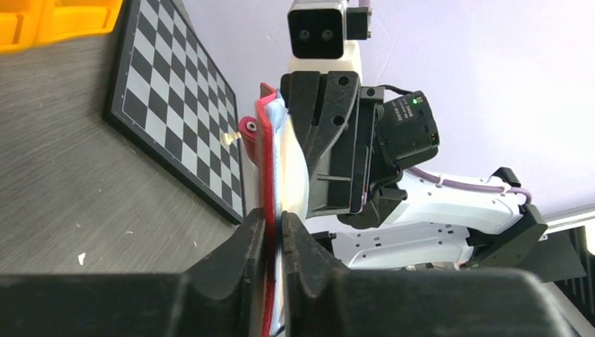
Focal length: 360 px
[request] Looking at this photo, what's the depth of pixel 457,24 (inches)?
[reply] Maybe 27.8in.
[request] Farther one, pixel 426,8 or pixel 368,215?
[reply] Pixel 426,8, I'd say.
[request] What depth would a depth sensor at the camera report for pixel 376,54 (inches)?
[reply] It's about 28.7in away.
